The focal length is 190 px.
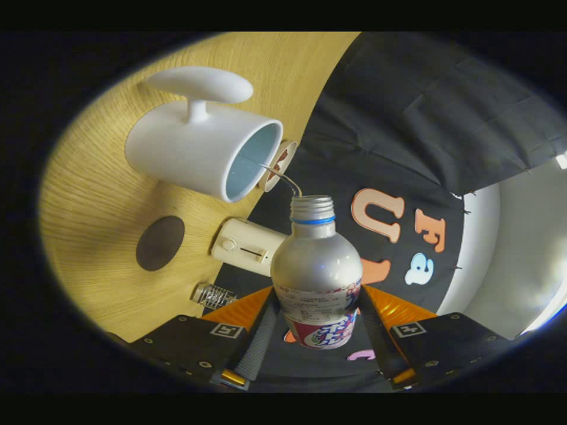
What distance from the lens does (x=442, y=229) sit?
655mm

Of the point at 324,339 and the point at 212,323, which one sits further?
the point at 324,339

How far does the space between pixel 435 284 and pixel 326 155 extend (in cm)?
82.3

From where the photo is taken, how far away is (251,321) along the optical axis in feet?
0.299

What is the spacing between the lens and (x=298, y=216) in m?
0.113

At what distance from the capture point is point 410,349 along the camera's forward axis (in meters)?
0.045

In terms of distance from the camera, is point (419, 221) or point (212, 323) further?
point (419, 221)

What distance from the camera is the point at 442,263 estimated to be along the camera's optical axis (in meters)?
0.626

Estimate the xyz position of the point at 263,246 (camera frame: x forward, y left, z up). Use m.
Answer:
(0.421, 0.047, -0.085)

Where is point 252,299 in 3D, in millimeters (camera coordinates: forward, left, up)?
(119, 23, -67)

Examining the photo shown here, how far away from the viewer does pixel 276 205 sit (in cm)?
64.7

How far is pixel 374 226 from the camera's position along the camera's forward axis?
0.653 m

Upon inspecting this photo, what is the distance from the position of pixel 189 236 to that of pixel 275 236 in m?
0.201

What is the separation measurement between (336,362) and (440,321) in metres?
0.939

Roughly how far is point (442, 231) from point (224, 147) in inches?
37.07

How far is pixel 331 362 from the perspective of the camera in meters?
0.610

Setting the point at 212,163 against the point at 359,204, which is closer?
the point at 212,163
